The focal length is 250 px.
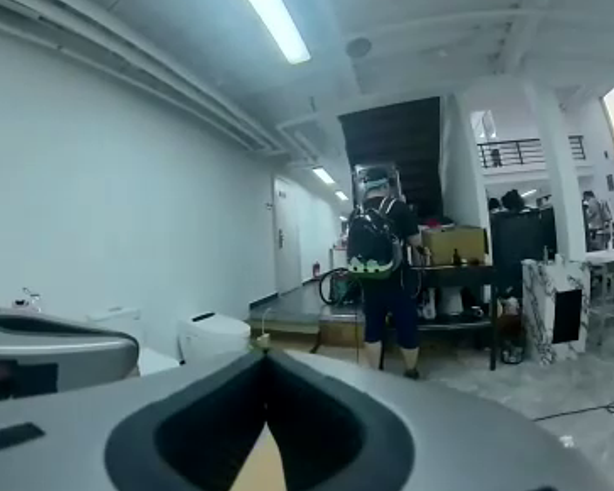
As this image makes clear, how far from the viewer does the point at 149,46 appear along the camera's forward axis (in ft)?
4.061

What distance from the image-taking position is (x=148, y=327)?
66.26 inches

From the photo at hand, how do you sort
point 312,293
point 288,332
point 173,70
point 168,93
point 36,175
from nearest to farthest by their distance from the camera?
point 36,175
point 173,70
point 168,93
point 288,332
point 312,293

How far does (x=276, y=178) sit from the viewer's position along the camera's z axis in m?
4.288

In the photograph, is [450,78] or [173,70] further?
[450,78]

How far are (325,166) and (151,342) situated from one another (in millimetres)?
4009

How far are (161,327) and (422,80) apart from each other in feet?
11.268

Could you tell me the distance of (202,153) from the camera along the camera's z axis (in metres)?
2.467

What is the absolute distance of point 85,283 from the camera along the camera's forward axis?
4.086 ft

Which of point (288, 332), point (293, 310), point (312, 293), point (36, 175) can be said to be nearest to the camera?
point (36, 175)

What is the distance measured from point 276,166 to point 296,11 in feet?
9.622

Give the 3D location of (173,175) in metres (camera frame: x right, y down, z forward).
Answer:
(-1.210, -0.640, 2.061)

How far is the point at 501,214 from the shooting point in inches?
93.75

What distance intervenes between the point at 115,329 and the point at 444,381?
2312mm

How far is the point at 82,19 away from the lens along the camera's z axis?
832 millimetres

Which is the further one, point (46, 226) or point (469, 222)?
point (469, 222)

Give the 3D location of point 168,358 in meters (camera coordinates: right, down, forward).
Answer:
(-0.838, 0.719, 1.374)

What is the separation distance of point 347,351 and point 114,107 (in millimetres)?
3034

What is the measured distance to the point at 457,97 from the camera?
246.9 centimetres

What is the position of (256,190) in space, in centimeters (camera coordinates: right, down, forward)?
(-72.8, -80.0, 357.8)

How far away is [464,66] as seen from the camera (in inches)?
86.95

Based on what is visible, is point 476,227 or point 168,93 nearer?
point 168,93

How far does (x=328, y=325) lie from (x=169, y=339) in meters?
1.585
